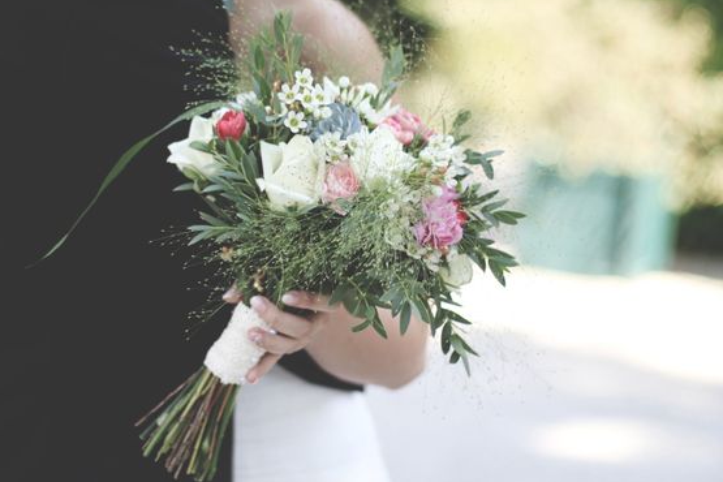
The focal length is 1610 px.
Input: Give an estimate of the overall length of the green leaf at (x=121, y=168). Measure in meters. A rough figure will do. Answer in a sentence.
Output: The span of the green leaf at (x=121, y=168) along its longest direction is 0.2 metres.
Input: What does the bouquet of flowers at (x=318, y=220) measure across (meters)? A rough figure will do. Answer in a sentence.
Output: For the bouquet of flowers at (x=318, y=220), the width is 0.3 metres.
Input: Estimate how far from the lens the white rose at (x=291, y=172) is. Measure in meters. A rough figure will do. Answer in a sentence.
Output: From where the picture was taken, the white rose at (x=291, y=172) is about 1.4 metres away.
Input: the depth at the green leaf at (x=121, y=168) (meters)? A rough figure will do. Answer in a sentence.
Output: The distance between the lens and the green leaf at (x=121, y=168) is 1.3 metres.
